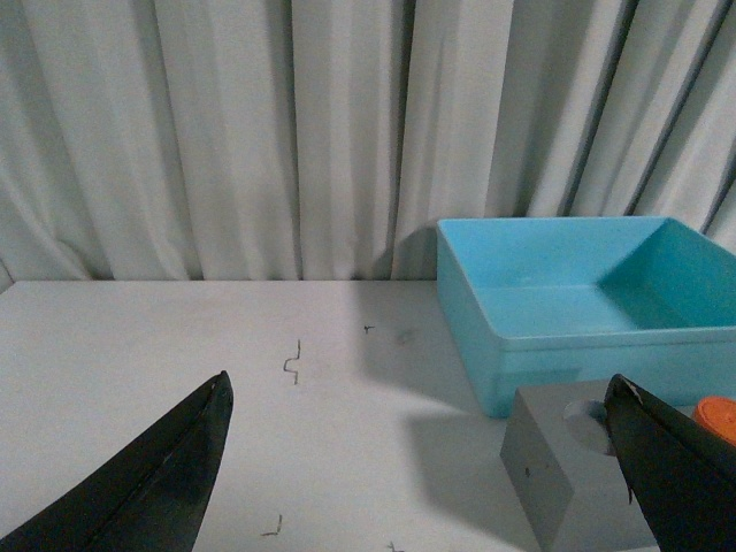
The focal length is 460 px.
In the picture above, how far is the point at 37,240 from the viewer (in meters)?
0.559

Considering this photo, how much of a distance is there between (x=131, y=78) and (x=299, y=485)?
421 millimetres

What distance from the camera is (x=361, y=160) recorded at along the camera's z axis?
0.523 m

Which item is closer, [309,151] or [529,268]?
[309,151]

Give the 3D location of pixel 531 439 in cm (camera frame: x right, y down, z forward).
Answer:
(11.6, 11.1, 32.3)

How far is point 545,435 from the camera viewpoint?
0.306 meters

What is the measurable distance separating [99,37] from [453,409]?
486 mm

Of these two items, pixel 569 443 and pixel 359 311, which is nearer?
pixel 569 443

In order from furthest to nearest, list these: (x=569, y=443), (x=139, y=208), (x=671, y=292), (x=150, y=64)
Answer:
(x=671, y=292) → (x=139, y=208) → (x=150, y=64) → (x=569, y=443)

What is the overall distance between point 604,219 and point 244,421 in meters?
0.486

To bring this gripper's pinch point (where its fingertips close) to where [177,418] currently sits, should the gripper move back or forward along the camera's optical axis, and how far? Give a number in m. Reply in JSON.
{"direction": "back", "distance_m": 0.020}

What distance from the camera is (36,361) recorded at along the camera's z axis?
47.8 centimetres

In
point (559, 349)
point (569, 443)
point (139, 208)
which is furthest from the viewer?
point (139, 208)

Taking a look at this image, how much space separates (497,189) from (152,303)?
1.476ft

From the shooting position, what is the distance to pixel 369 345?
0.509m

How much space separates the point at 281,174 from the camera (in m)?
0.530

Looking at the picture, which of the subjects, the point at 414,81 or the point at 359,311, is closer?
the point at 414,81

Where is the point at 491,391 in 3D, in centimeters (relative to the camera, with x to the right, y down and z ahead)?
(10.9, 9.5, 40.3)

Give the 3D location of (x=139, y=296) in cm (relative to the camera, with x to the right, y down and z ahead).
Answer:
(-29.0, 1.7, 58.1)

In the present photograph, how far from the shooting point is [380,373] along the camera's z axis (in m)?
0.474

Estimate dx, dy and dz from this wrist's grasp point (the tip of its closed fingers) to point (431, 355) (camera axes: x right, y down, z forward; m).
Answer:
(0.060, 0.058, 0.396)

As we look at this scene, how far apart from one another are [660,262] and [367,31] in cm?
46.7

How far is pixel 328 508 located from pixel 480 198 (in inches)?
15.09

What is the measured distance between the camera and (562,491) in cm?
28.3

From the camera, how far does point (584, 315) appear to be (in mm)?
567

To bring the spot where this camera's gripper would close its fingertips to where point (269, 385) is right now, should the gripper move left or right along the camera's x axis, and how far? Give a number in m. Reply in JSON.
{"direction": "left", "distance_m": 0.106}

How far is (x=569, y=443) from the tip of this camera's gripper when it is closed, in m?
0.248
